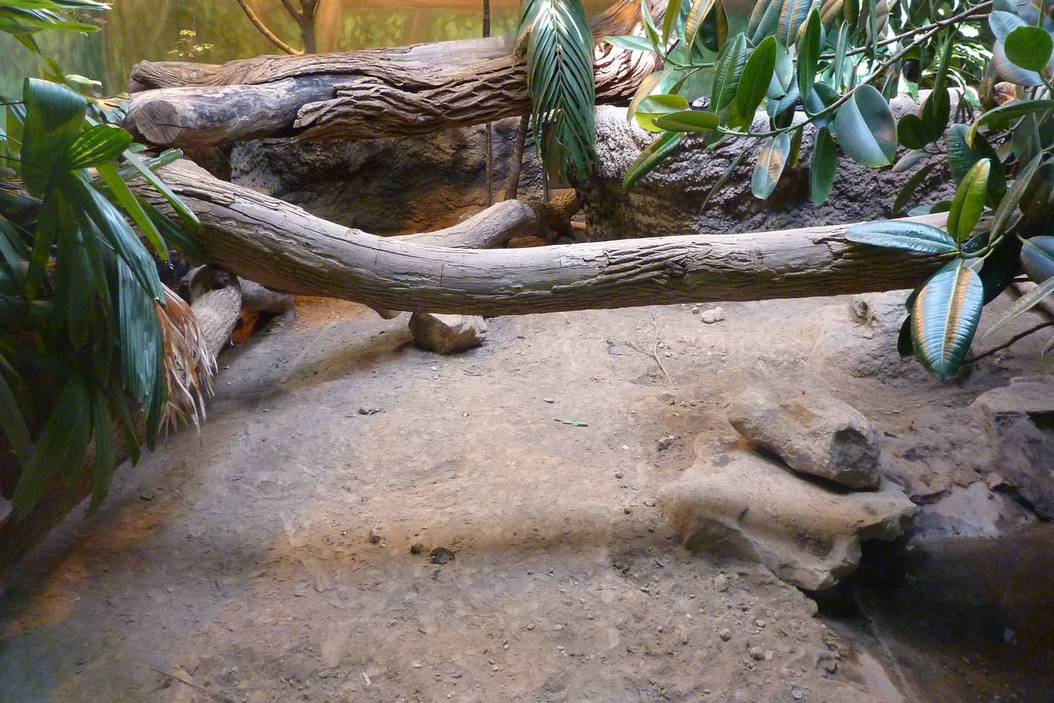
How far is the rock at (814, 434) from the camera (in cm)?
170.7
